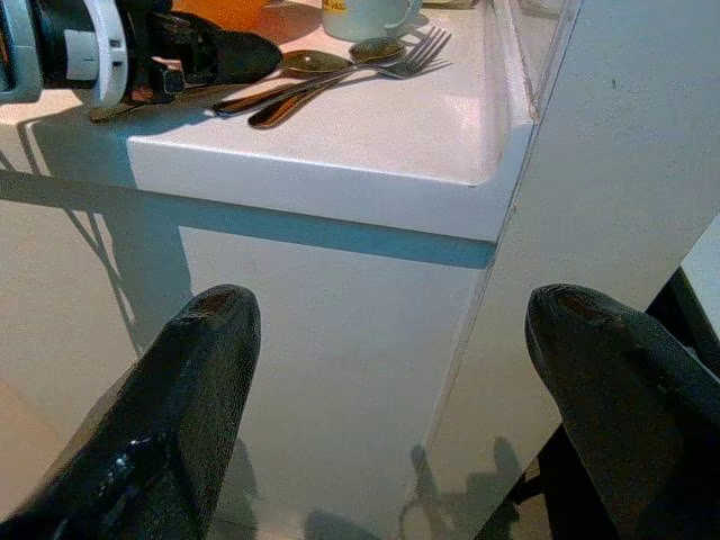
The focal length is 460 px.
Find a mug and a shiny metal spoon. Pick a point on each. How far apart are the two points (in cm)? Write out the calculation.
Mug: at (349, 19), depth ≈ 38.5 cm
Shiny metal spoon: at (378, 50), depth ≈ 36.6 cm
Offset in the image plane ≈ 4.3 cm
Depth offset = 38.5 - 36.6 = 1.9 cm
Total distance = √(offset in the image plane² + depth offset²) = √(4.3² + 1.9²) = 4.7 cm
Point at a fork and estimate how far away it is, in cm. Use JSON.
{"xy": [429, 47], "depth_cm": 34.5}
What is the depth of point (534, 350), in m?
0.100
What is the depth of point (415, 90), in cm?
31.6
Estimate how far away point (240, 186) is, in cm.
25.9
